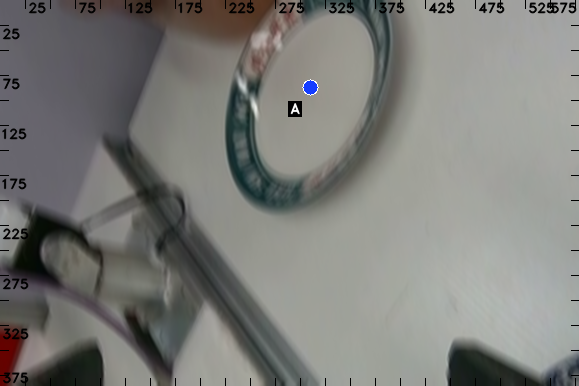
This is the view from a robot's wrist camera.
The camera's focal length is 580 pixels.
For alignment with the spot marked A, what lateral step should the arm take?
right by 30 millimeters
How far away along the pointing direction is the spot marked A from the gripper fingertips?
358 millimeters
